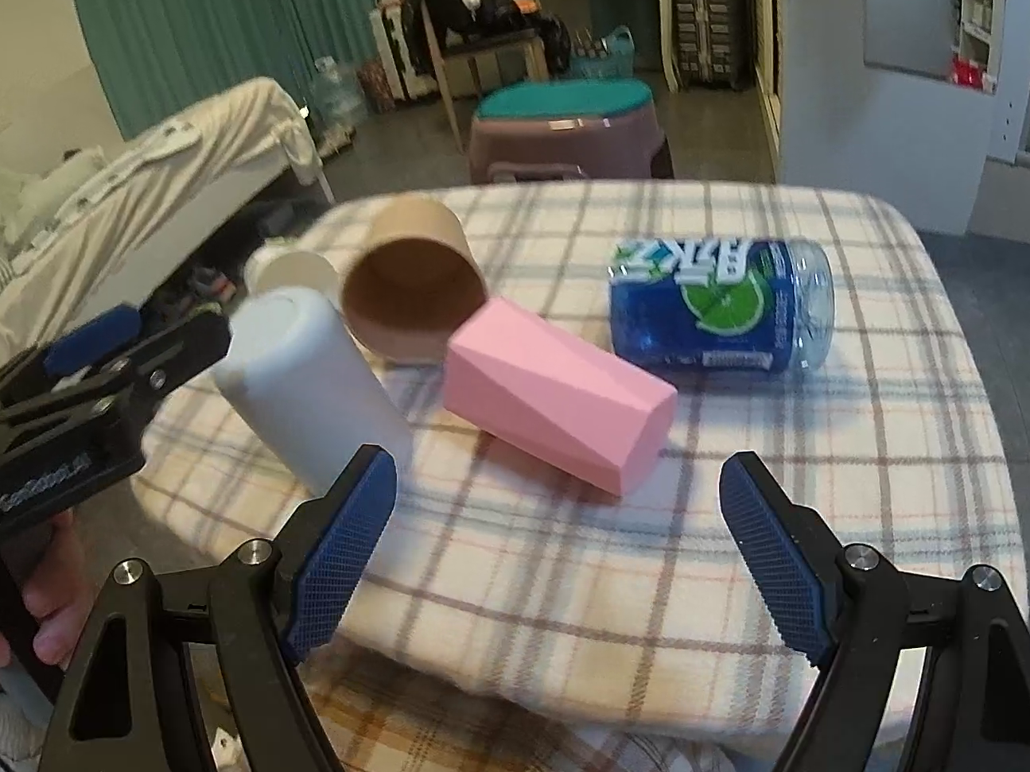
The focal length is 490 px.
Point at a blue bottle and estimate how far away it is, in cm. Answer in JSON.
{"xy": [719, 305], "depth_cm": 21.8}
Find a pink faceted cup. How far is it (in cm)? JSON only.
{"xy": [560, 401], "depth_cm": 19.9}
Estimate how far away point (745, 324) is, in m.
0.216
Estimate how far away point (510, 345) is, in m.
0.216
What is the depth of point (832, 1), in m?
0.798
